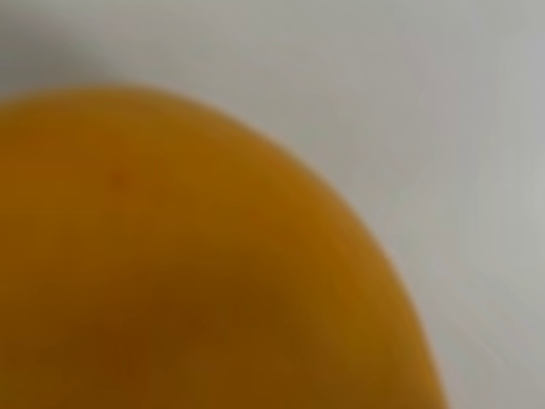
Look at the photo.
the spot at x=439, y=263 depth:
214 mm
the spot at x=231, y=84 distance from viewpoint:
198 mm
the spot at x=540, y=231 distance from viewpoint:
216 mm
lens-to-spot at x=486, y=362 distance:
223 mm
